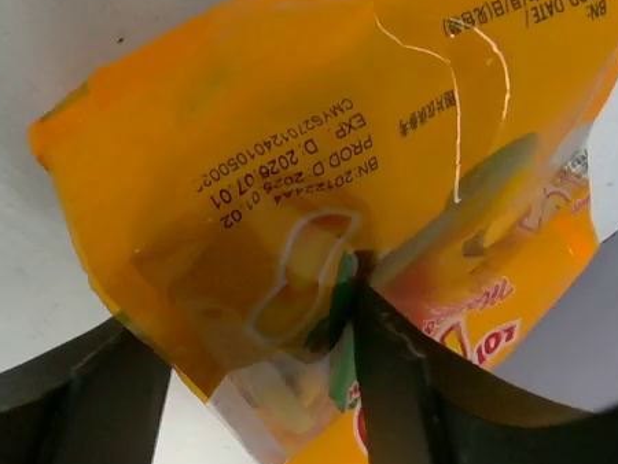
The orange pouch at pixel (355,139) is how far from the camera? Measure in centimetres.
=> about 10 cm
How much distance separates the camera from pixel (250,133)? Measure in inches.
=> about 4 in
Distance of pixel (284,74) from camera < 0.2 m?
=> yes
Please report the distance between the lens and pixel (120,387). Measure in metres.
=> about 0.09 m
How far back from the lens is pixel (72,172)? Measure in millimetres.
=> about 90 mm
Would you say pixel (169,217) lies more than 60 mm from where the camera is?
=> yes
